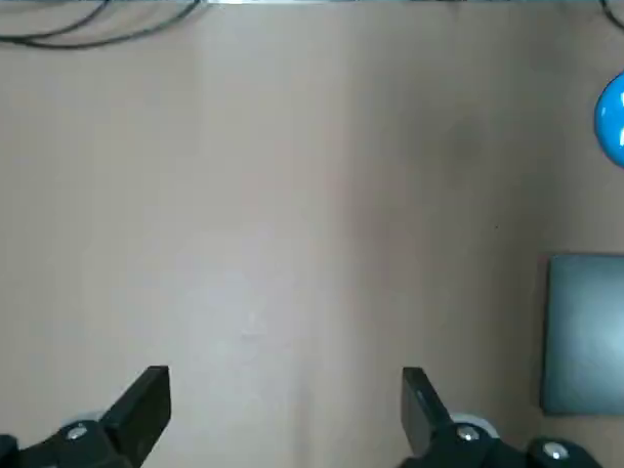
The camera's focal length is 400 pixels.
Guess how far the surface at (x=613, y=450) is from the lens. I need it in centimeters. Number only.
53.1
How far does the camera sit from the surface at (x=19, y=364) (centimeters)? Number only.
53.0
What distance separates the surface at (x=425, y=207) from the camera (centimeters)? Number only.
53.3
